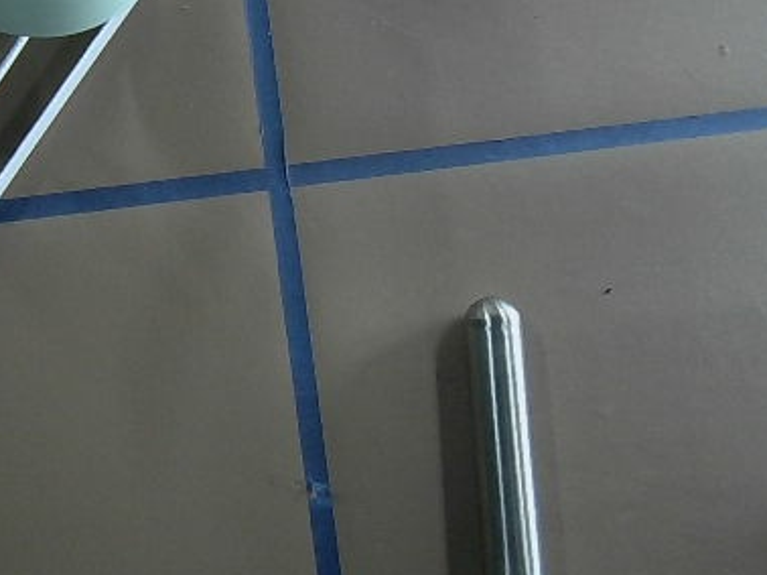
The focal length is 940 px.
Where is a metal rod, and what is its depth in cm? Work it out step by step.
Pixel: (506, 474)
Edges: (481, 501), (536, 497)
Size in pixels = sqrt((536 - 481)^2 + (501 - 497)^2) = 55 px
True size: about 2.2 cm
Depth = focal length * true size / size in pixels = 940 * 2.2 / 55 = 37.6 cm
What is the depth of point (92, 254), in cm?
39.8
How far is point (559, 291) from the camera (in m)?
0.41
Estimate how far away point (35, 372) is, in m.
0.39
